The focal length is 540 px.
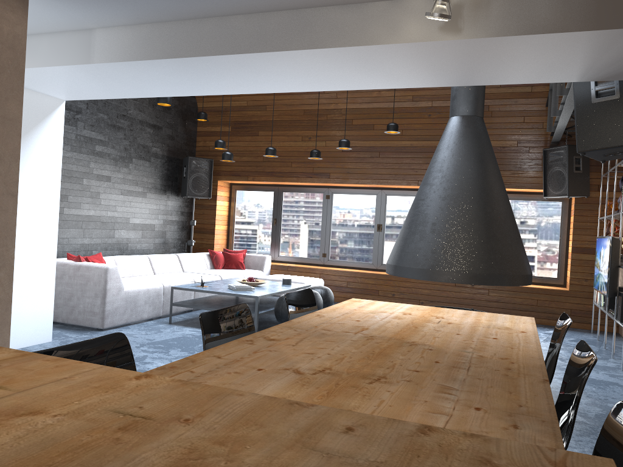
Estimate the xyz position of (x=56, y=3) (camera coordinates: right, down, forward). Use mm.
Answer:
(-1572, -1412, 3323)

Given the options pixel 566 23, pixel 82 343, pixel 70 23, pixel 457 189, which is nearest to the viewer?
pixel 82 343

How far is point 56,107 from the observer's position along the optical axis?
4916 mm

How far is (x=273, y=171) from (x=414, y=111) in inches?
101

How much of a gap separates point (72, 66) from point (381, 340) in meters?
2.99

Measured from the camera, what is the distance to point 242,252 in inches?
364

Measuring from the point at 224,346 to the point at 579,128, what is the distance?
286cm

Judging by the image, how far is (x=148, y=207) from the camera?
875 centimetres

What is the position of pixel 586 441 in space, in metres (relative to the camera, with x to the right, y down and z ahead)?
(1.68, 1.27, 3.29)

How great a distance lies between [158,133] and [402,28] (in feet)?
21.8

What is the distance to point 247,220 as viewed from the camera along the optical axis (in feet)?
33.0

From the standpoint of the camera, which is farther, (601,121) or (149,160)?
(149,160)

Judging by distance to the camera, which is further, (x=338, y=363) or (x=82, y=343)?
(x=338, y=363)

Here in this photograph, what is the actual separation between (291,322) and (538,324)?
621 cm

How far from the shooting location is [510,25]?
9.09ft

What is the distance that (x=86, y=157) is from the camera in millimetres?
7429

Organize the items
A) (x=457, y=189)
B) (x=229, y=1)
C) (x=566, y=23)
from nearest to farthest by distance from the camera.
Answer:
1. (x=566, y=23)
2. (x=229, y=1)
3. (x=457, y=189)

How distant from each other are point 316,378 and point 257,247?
8.32 metres

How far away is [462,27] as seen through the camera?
112 inches

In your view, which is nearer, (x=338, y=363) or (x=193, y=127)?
(x=338, y=363)

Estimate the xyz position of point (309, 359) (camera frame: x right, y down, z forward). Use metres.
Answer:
(-0.01, 0.46, 1.96)

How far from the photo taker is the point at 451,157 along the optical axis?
4381 mm

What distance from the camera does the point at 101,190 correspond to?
25.4 feet
